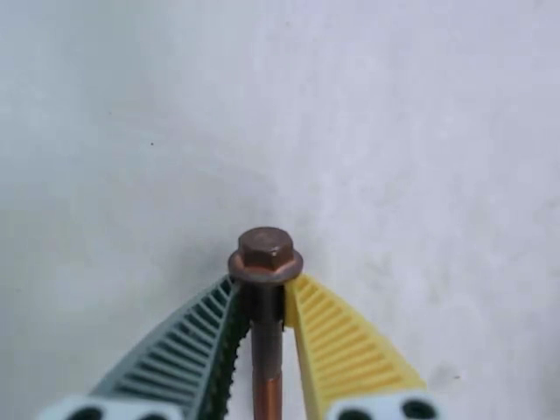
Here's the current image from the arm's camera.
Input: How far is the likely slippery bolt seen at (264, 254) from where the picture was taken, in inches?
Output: 4.4
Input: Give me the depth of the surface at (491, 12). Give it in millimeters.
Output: 147
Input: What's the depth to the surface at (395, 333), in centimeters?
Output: 14.3
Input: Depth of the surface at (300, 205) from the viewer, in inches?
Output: 5.8
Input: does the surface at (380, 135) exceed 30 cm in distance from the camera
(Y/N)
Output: N
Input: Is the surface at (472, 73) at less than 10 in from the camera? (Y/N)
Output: Y
